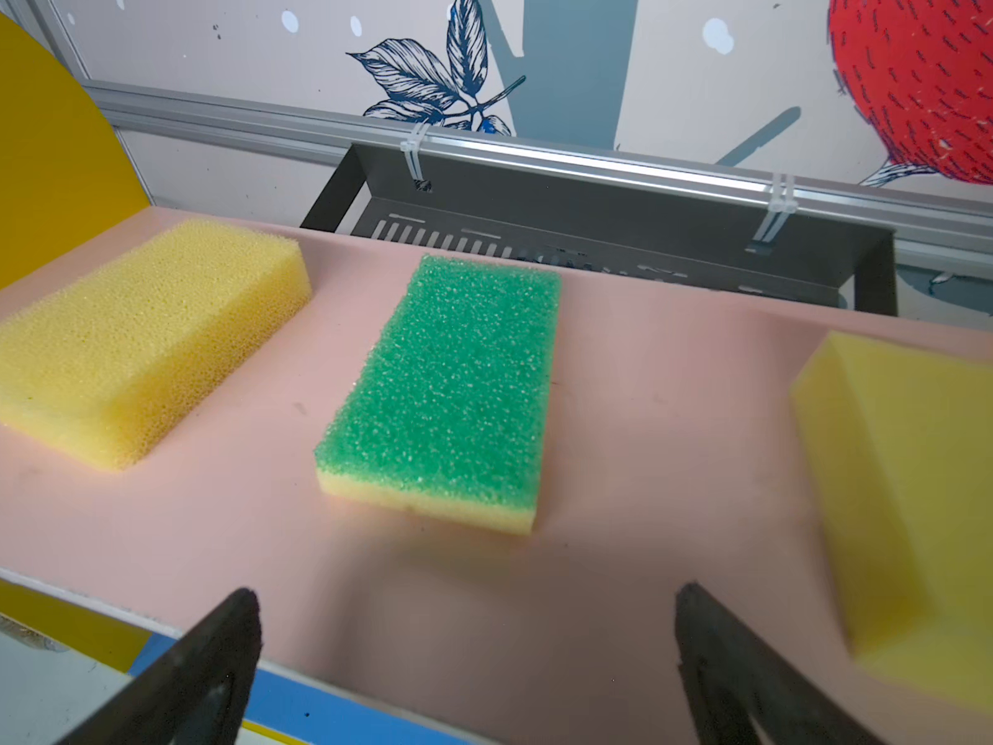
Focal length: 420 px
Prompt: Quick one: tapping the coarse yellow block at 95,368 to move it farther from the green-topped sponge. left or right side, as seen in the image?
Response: right

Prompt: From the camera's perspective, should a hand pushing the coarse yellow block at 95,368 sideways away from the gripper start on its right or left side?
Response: right

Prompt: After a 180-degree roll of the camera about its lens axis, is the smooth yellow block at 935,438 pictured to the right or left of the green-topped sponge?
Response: left

